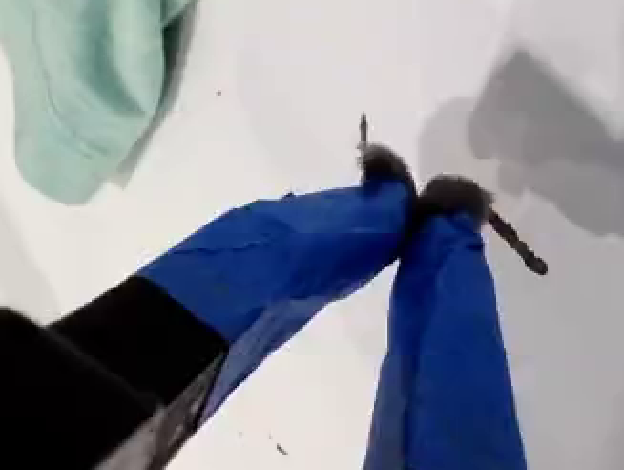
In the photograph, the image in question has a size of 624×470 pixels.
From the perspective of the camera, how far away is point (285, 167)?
0.259 metres

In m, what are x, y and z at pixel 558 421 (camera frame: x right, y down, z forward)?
(0.057, 0.043, 0.209)

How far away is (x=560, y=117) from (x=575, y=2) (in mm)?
23

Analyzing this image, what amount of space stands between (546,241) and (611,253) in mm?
16

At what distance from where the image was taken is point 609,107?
0.184m

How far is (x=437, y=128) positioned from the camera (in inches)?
8.54

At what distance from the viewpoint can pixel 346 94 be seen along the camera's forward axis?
23.6 cm

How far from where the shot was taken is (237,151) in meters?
0.273

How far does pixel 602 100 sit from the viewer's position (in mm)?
185

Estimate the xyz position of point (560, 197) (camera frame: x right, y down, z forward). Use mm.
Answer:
(53, -8, 197)

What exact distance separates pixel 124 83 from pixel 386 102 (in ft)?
0.338

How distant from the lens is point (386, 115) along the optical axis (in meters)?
0.228

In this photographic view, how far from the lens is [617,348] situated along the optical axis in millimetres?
194

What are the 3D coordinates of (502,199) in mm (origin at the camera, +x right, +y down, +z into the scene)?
(43, -8, 208)

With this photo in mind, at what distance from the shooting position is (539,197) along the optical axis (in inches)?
7.89

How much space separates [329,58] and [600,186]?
0.266 feet

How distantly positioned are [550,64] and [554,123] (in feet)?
0.040

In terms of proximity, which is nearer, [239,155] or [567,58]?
[567,58]
